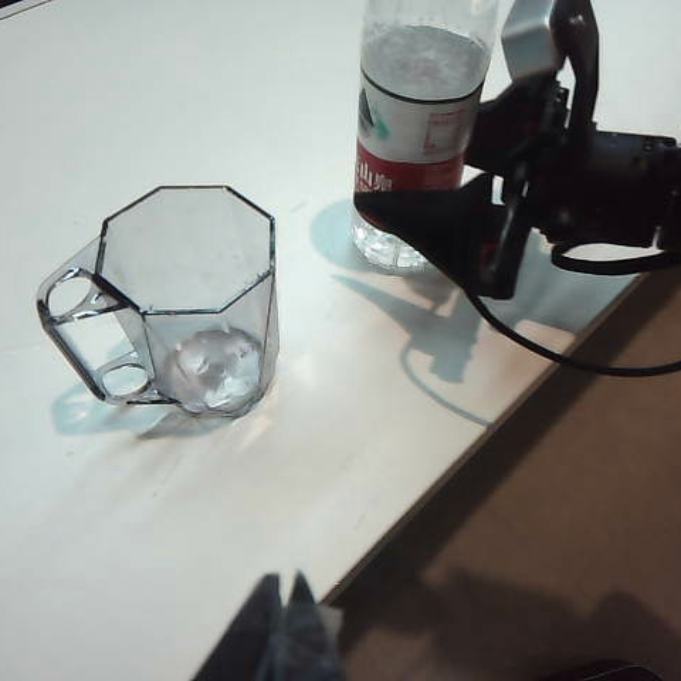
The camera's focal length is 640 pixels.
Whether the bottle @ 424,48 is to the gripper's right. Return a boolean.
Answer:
True
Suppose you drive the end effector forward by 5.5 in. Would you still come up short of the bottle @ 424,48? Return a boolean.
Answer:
True
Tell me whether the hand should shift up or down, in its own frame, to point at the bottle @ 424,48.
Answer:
Up
